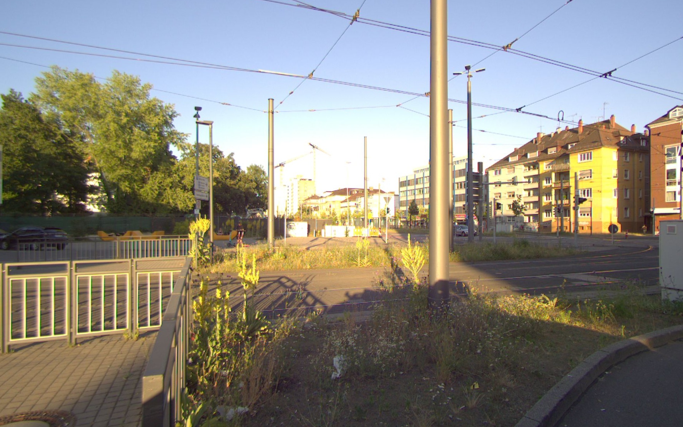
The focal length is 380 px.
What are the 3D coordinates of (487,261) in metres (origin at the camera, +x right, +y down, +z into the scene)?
(5.29, 1.68, 13.69)

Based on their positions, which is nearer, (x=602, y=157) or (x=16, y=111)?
(x=16, y=111)

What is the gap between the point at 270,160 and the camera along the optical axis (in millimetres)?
15921

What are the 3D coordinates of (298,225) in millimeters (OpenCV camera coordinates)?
(-5367, 1447, 47878)

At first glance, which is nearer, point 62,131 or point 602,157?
point 62,131

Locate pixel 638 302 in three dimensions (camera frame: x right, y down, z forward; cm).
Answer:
(499, 144, 629)

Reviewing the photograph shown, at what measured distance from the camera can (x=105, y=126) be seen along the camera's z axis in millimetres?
47207

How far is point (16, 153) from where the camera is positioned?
47684mm

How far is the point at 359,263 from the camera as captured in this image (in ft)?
42.6

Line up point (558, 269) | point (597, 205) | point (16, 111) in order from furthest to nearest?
point (597, 205) → point (16, 111) → point (558, 269)

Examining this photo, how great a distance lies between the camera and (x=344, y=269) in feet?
37.6

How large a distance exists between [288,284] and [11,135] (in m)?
54.3

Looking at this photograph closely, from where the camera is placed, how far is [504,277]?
9.56m

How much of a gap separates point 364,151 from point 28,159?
4097 centimetres

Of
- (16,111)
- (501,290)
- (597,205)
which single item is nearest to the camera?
(501,290)

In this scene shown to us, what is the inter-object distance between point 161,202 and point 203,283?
52250 millimetres

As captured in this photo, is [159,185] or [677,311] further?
[159,185]

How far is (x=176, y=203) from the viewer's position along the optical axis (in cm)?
5686

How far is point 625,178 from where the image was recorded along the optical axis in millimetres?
69481

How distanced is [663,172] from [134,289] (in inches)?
2932

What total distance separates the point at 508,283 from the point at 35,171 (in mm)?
56363

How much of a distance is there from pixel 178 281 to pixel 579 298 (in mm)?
8696

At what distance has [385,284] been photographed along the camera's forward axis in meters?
8.60
